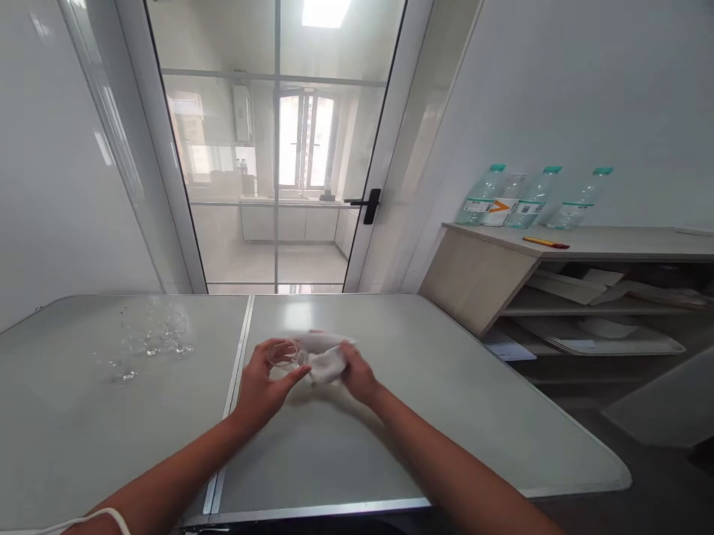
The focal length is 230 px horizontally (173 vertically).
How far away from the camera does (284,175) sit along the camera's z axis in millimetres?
2939

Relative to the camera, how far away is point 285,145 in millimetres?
2796

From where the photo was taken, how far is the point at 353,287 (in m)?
1.179

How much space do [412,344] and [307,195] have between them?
283.9 cm

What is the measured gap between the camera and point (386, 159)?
881mm

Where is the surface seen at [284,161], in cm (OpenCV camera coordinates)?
(-90.9, -177.9, 282.4)

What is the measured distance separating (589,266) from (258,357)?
1.006 m

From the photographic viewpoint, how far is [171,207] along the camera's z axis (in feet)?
2.385

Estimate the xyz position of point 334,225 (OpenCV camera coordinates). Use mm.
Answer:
(-307, -715, 3061)

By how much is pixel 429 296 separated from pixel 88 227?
6.518 feet

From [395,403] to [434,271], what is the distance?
61.2 centimetres

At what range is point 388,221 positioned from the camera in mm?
980

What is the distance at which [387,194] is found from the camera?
95.3cm

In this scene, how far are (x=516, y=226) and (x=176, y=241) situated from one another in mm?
1193

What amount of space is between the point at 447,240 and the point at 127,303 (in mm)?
1049

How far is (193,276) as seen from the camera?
91.2 centimetres

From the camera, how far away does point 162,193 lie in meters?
0.691

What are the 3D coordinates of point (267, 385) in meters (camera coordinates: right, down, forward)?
(-0.127, 0.226, 0.313)
